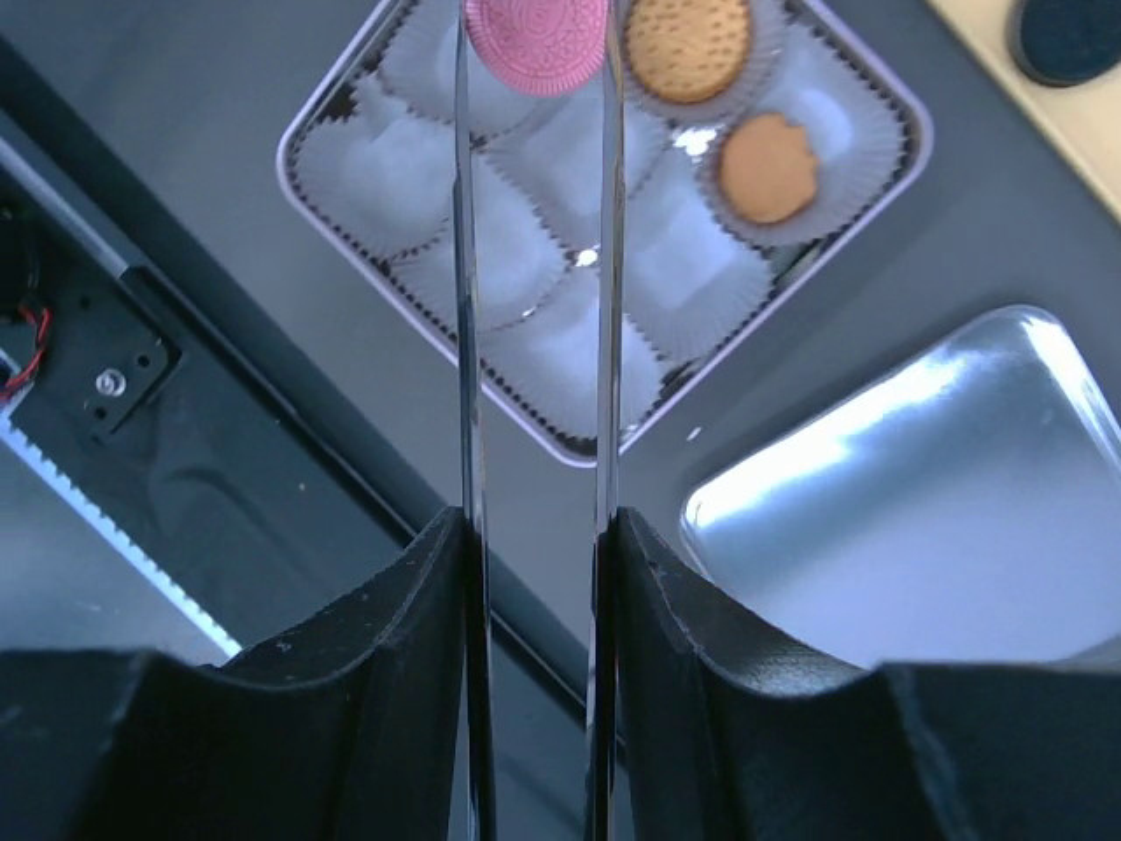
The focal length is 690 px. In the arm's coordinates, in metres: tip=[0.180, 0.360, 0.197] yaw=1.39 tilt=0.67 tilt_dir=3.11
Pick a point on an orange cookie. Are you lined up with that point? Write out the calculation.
Orange cookie: at (768, 165)
Spot straight below the gripper: (588, 400)
Gap right in the picture ~ 0.070 m
Gap up in the picture ~ 0.097 m
Picture right, in the arm's axes = (cos(yaw), sin(yaw)) = (cos(1.39), sin(1.39)) = (0.180, 0.984)
Picture up, in the arm's axes = (-sin(yaw), cos(yaw)) = (-0.984, 0.180)
Move = gap right * picture right + gap up * picture up = 0.070 * (0.180, 0.984) + 0.097 * (-0.984, 0.180) = (-0.083, 0.086) m
Target = tip + move = (0.180, 0.360) + (-0.083, 0.086) = (0.097, 0.446) m
Distance to move = sqrt((-0.083)**2 + 0.086**2) = 0.120 m
Lined up (within 0.02 m)? 0.120 >= 0.02, so no
